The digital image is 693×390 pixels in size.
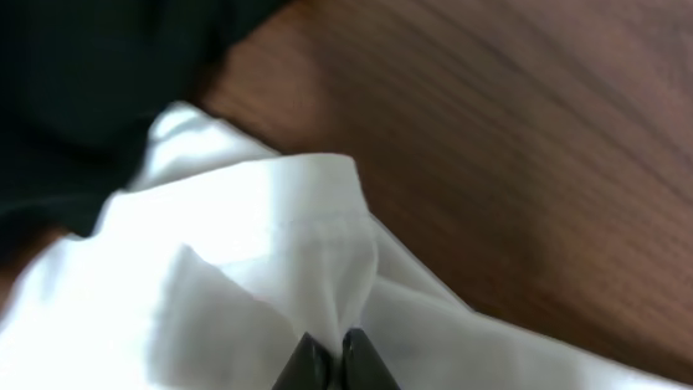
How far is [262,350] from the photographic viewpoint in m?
0.106

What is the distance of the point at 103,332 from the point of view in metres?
0.102

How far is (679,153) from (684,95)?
24mm

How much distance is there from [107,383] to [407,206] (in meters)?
0.095

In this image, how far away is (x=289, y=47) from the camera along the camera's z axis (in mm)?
128

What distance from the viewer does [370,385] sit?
0.212 feet

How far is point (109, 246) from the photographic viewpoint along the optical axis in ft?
0.351

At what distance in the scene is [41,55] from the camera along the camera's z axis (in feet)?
0.345

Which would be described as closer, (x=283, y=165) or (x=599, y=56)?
(x=283, y=165)

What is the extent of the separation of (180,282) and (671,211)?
0.164 m

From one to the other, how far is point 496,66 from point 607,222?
0.065 metres

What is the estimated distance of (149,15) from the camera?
0.378ft

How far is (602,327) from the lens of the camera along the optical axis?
128mm

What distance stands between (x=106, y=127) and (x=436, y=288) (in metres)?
0.104

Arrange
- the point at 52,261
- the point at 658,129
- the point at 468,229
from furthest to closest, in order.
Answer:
the point at 658,129 → the point at 468,229 → the point at 52,261

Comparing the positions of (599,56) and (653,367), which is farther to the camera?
(599,56)

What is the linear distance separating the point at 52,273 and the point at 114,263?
15 millimetres

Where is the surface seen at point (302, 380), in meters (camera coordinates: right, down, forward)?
(-0.007, 0.031, 0.066)

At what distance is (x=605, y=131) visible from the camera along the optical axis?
145 mm

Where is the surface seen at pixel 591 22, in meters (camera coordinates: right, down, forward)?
(0.092, -0.064, 0.154)

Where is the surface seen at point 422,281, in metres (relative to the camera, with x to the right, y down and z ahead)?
(0.022, 0.025, 0.119)

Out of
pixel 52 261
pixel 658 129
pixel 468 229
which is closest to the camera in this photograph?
pixel 52 261
